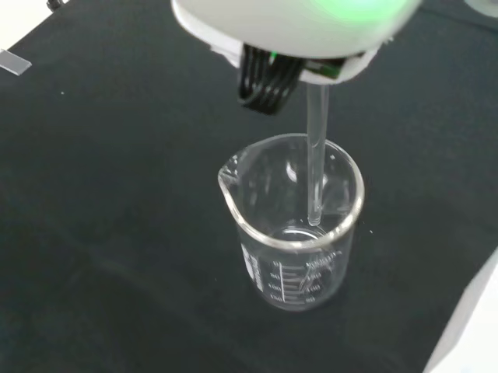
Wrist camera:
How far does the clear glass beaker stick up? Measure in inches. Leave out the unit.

3.9

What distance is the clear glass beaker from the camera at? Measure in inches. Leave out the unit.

9.3

